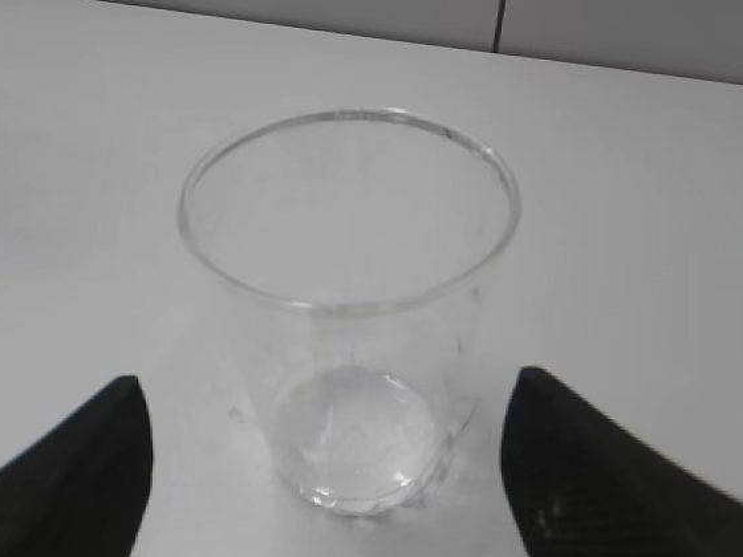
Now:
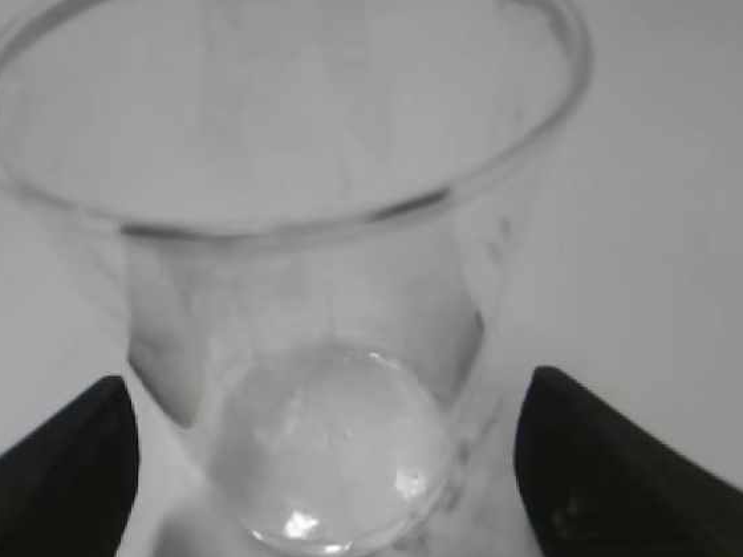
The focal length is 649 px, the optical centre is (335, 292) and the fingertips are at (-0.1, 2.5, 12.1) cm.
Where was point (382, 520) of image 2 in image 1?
[393, 487]
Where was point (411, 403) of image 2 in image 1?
[411, 410]
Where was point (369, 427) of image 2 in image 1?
[381, 426]
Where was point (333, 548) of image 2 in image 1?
[359, 505]
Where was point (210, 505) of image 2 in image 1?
[269, 472]
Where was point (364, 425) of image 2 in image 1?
[377, 424]
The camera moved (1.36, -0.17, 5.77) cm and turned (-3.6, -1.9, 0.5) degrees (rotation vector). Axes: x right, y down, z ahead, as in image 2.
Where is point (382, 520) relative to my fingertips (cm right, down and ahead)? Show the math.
Match in image 1: (393, 487)
Lens distortion: small
With the camera's turn undone = (393, 487) rotated by (3.6, 1.9, -0.5) degrees = (415, 443)
Disparity in y = 443 - 520 = -77 px
Pixels from centre = 443 - 292 = 151 px
Depth = (focal length · move down - pixels from centre · move ahead) / disparity = (649 · (-0.17) - 151 · 5.77) / (-77) = (-110.33 - 871.27) / (-77) = -981.6 / (-77) = 12.7 cm
Right of the camera = (x - centre x) · depth / focal length = (382 - 335) · 12.7 / 649 = 0.9 cm
Down from the camera = (y - centre y) · depth / focal length = (520 - 292) · 12.7 / 649 = 4.5 cm
Offset = (right, down, depth) - fingertips = (0.9, 4.5, 12.7) - (-0.1, 2.5, 12.1) = (1.0, 2.0, 0.6) cm
Between the fingers? no
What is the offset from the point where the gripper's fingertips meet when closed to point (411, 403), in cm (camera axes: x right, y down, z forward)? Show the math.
Match in image 1: (411, 410)
Lens distortion: small
With the camera's turn undone = (411, 410) rotated by (3.6, 1.9, -0.5) degrees = (433, 368)
Disparity in y = 368 - 403 = -35 px
Pixels from centre = 368 - 292 = 76 px
Depth = (focal length · move down - pixels from centre · move ahead) / disparity = (649 · (-0.17) - 76 · 5.77) / (-35) = (-110.33 - 438.52) / (-35) = -548.85 / (-35) = 15.7 cm
Right of the camera = (x - centre x) · depth / focal length = (411 - 335) · 15.7 / 649 = 1.8 cm
Down from the camera = (y - centre y) · depth / focal length = (403 - 292) · 15.7 / 649 = 2.7 cm
Offset = (right, down, depth) - fingertips = (1.8, 2.7, 15.7) - (-0.1, 2.5, 12.1) = (1.9, 0.2, 3.6) cm
Between the fingers? no
